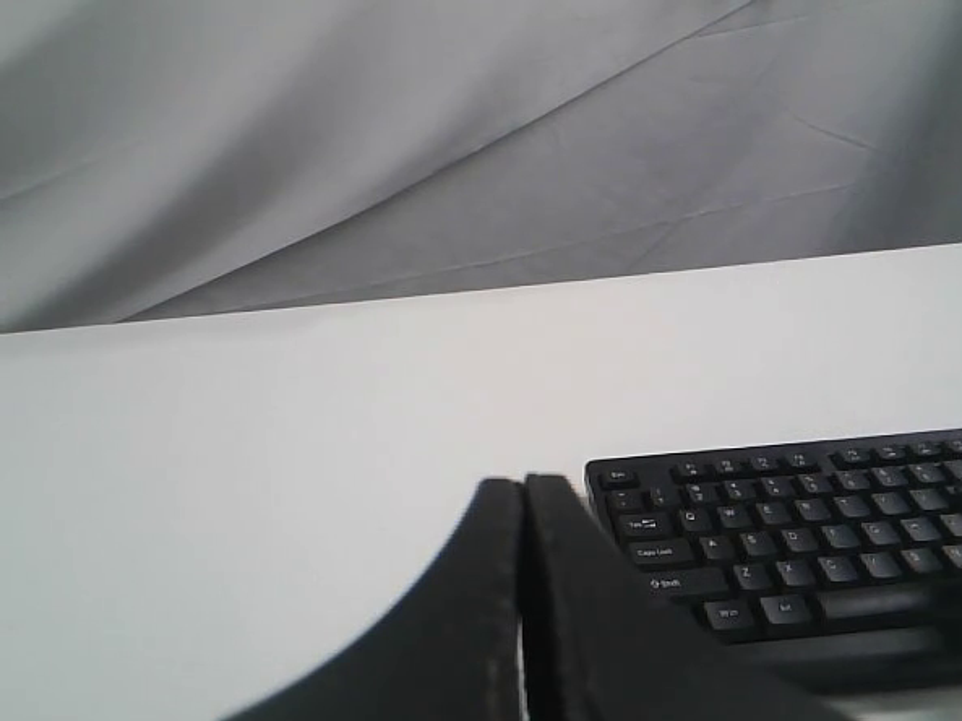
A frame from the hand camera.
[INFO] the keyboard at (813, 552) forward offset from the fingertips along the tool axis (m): 0.20
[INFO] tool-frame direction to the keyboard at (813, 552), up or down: down
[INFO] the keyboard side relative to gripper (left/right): right
